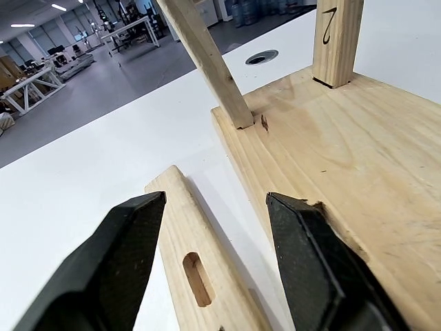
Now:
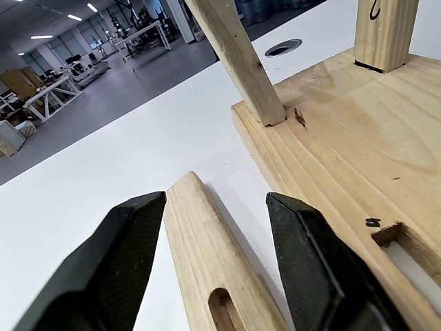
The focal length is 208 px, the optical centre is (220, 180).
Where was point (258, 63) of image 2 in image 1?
[230, 77]
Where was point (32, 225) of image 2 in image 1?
[22, 214]
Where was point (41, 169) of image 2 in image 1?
[27, 162]
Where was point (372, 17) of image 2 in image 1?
[324, 42]
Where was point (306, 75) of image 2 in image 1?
[274, 86]
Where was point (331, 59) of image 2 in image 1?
[296, 73]
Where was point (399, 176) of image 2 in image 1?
[326, 170]
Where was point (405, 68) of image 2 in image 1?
[349, 85]
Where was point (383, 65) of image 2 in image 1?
[332, 82]
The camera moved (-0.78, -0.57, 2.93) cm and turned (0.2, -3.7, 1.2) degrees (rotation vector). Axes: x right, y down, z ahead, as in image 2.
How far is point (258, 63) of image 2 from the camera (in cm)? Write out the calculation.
Same point in image 1: (230, 77)
Lens distortion: small
With the camera's turn undone = (230, 77) rotated by (-0.2, 3.7, -1.2) degrees = (241, 77)
Shift in x = 241 − 258 = -17 px
Pixels from centre = 241 − 220 = 21 px
Depth = (focal length × move right − pixels from centre × move ahead) ÷ shift = (208 × (-0.78) − 21 × 2.93) ÷ (-17) = (-162.24 − 61.53) ÷ (-17) = -223.77 ÷ (-17) = 13.2 cm
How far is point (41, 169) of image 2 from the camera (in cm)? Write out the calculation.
Same point in image 1: (27, 162)
Lens distortion: small
With the camera's turn undone = (27, 162) rotated by (-0.2, 3.7, -1.2) degrees = (50, 167)
Shift in x = 50 − 41 = 9 px, too small to triangulate
Estimated depth ≈ 39.1 cm
